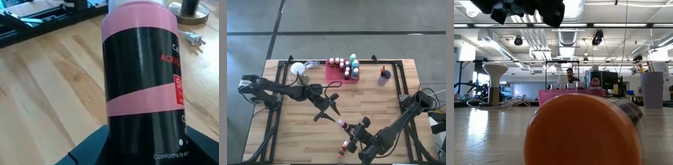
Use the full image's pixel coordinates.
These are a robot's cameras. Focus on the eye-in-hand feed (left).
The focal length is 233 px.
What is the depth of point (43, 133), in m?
0.34
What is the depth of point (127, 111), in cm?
8.2
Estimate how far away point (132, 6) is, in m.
0.09
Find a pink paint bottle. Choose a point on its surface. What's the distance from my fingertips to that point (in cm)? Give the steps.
Where the fingertips would meet: pixel (150, 135), depth ~ 10.9 cm
Pink paint bottle: pixel (144, 98), depth ~ 8.1 cm
Forward = object depth - fingertip depth = 8.1 - 10.9 = -2.8 cm
Right of the fingertips ~ -0.5 cm
Down from the fingertips ~ -1.8 cm
Distance = sqrt(forward**2 + right**2 + down**2) = sqrt((-2.8)**2 + (-0.5)**2 + (-1.8)**2) = 3.4 cm
